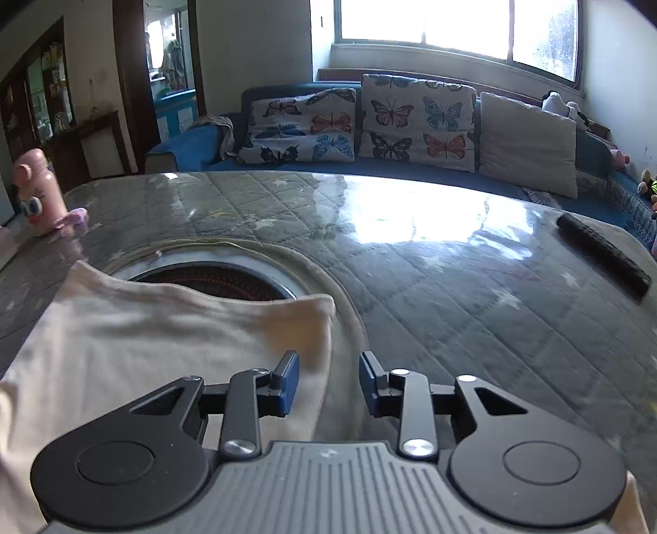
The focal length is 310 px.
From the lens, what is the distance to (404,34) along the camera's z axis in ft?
5.683

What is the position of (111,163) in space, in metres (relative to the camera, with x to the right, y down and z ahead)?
(-2.036, -1.132, 2.146)

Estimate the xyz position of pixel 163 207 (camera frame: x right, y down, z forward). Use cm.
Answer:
(-22.3, -10.4, 35.7)

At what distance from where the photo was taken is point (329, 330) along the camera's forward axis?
7.73 inches

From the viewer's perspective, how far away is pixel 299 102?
1.426 metres

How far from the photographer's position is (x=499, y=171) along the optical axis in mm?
1307

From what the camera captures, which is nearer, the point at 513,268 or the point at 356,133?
the point at 513,268

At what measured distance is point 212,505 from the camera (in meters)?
0.039

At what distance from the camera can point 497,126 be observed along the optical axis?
1.245 meters

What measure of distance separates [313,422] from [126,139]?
2892 mm

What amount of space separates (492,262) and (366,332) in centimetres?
14.7

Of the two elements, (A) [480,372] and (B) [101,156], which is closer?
(A) [480,372]

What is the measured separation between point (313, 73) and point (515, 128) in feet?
3.949

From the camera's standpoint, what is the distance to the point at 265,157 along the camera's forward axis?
1.412 metres

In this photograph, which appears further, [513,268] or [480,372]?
[513,268]

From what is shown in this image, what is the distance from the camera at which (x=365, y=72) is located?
1610 millimetres

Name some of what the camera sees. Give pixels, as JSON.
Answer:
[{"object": "black remote", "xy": [604, 255]}]

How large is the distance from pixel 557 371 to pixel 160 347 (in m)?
0.279
